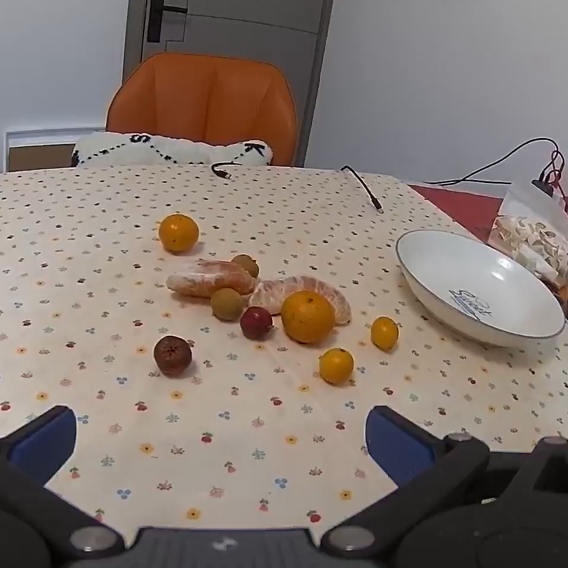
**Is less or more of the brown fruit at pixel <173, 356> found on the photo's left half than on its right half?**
more

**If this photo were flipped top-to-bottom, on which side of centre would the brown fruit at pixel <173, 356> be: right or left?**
left

